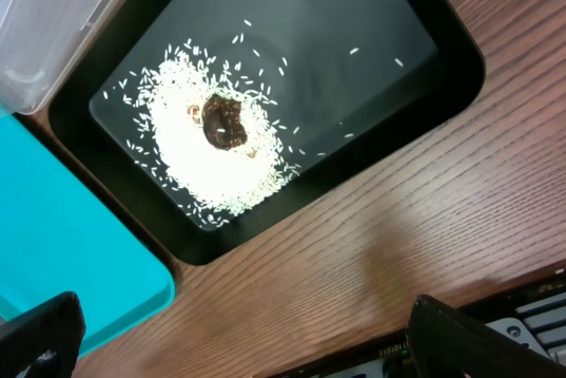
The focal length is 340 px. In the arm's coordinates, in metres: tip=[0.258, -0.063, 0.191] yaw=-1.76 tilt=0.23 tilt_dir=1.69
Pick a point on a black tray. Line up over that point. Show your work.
Black tray: pixel (390, 113)
Where the gripper would land: (301, 113)
Error right in the picture ~ 0.064 m
Error up in the picture ~ 0.005 m
Picture right, in the arm's axes = (cos(yaw), sin(yaw)) = (cos(-1.76), sin(-1.76)) = (-0.188, -0.982)
Picture up, in the arm's axes = (-sin(yaw), cos(yaw)) = (0.982, -0.188)
Move = error right * picture right + error up * picture up = 0.064 * (-0.188, -0.982) + 0.005 * (0.982, -0.188) = (-0.007, -0.064) m
Goal = tip + move = (0.258, -0.063) + (-0.007, -0.064) = (0.251, -0.127) m
Distance to move = sqrt((-0.007)**2 + (-0.064)**2) = 0.064 m
Lined up to begin with (within 0.02 m)? 0.064 >= 0.02, so no
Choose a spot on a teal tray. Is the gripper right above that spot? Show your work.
Teal tray: pixel (46, 245)
Where the gripper would land: (301, 113)
Error right in the picture ~ -0.289 m
Error up in the picture ~ -0.185 m
Picture right, in the arm's axes = (cos(yaw), sin(yaw)) = (cos(-1.76), sin(-1.76)) = (-0.188, -0.982)
Picture up, in the arm's axes = (-sin(yaw), cos(yaw)) = (0.982, -0.188)
Move = error right * picture right + error up * picture up = -0.289 * (-0.188, -0.982) + (-0.185) * (0.982, -0.188) = (-0.127, 0.319) m
Goal = tip + move = (0.258, -0.063) + (-0.127, 0.319) = (0.131, 0.256) m
Distance to move = sqrt((-0.127)**2 + 0.319**2) = 0.343 m
Lined up (within 0.02 m)? 0.343 >= 0.02, so no
